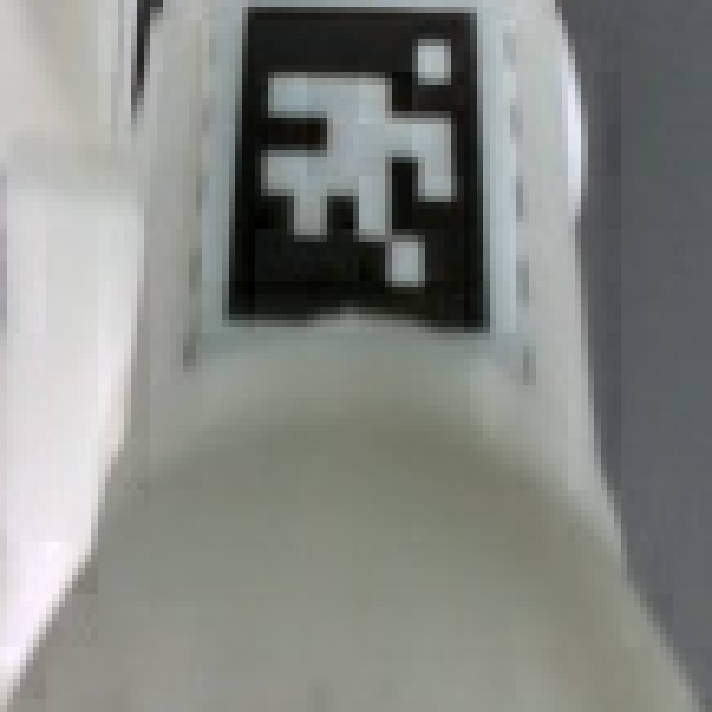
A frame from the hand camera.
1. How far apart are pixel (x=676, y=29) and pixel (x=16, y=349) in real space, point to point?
0.147 meters
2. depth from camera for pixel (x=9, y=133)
0.205 meters
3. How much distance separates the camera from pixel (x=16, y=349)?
0.163 meters
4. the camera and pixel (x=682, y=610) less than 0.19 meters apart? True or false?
false
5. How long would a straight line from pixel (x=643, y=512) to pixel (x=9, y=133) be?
0.156 meters
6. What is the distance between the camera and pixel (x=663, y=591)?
0.263 meters
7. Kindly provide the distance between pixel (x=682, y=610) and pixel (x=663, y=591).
0.006 meters
